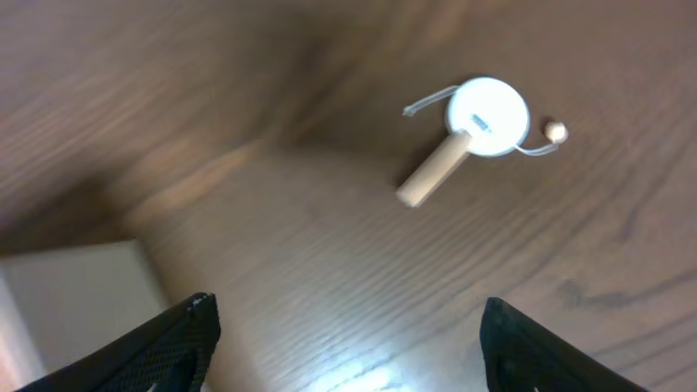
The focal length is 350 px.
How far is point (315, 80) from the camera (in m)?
0.245
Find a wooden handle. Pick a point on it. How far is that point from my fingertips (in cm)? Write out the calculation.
Where the fingertips would meet: at (344, 324), depth ≈ 9.5 cm
Wooden handle: at (451, 152), depth ≈ 22.7 cm
Forward = object depth - fingertip depth = 22.7 - 9.5 = 13.2 cm
Right of the fingertips ≈ 6.8 cm
Down from the fingertips ≈ -6.2 cm
Distance = √(forward² + right² + down²) = √(13.2² + 6.8² + (-6.2)²) = 16.1 cm
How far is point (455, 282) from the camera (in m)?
0.233
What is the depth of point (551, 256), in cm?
23.1
